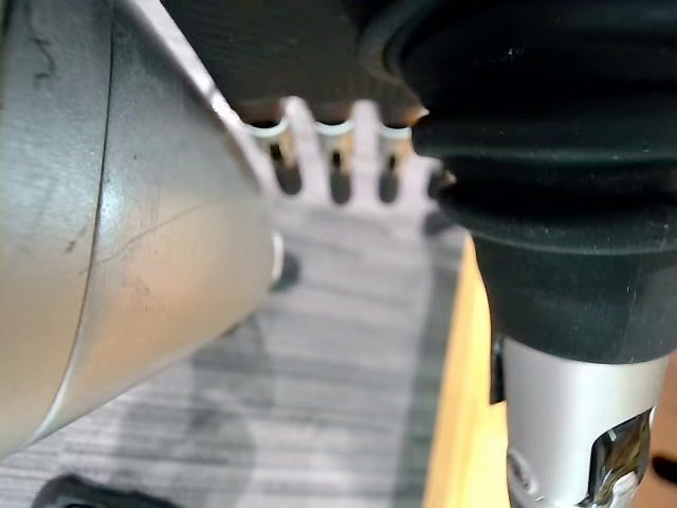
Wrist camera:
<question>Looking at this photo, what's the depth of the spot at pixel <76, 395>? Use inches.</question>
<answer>3.5</answer>
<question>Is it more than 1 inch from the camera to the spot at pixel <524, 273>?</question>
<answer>yep</answer>
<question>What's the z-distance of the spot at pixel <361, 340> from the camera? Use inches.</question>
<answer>21.6</answer>
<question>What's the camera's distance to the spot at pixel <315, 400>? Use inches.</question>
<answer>20.2</answer>
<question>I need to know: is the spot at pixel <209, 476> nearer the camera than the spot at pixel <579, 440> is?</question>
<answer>nope</answer>
